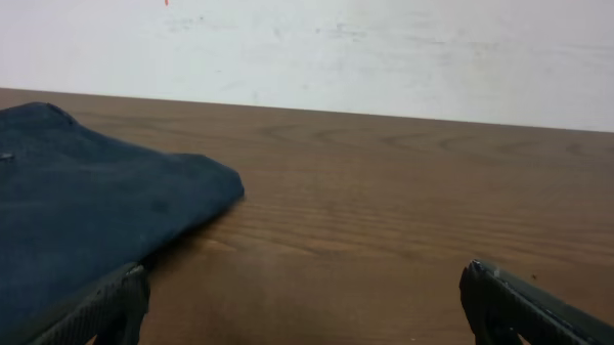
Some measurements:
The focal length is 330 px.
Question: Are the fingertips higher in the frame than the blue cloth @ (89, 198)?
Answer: no

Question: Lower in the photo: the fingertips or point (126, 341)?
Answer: point (126, 341)

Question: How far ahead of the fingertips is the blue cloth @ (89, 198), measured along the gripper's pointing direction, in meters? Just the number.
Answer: 0.143

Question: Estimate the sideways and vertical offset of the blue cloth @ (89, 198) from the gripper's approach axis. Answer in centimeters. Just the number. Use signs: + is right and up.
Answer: [-16.6, -6.4]

